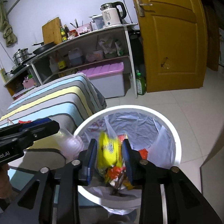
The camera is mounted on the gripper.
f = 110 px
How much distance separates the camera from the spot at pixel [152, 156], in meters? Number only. 0.271
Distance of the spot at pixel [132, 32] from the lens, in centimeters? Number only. 96.9
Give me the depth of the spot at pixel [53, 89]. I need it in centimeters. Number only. 39.9
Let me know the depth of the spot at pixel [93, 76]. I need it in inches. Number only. 38.1
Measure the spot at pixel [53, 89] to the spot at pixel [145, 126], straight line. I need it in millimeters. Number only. 388
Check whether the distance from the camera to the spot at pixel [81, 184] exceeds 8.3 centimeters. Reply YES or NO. NO
